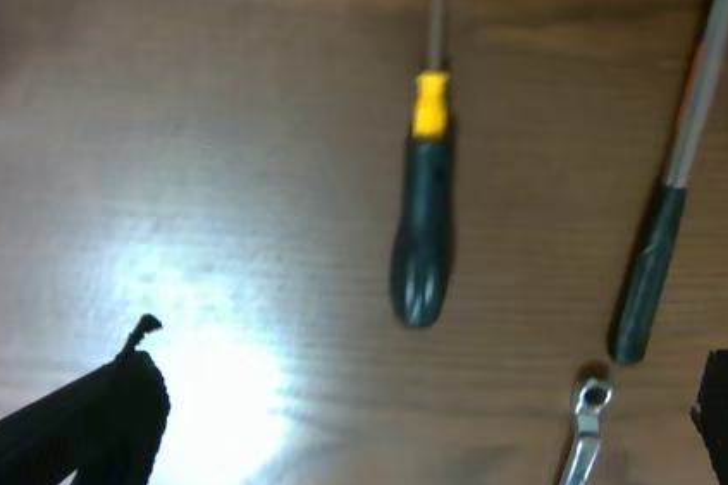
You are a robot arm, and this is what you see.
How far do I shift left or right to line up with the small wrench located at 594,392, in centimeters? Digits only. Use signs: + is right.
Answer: +7.6
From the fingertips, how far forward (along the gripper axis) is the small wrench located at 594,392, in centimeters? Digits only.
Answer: 12.4
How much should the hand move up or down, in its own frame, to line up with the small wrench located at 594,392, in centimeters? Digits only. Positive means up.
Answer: -11.9
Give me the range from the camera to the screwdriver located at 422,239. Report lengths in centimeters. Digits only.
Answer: 21.0
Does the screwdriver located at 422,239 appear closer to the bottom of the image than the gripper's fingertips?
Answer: no
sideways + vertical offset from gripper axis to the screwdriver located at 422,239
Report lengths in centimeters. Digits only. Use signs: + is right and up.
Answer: [-0.2, -3.2]
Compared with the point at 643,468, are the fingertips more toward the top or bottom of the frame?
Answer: top
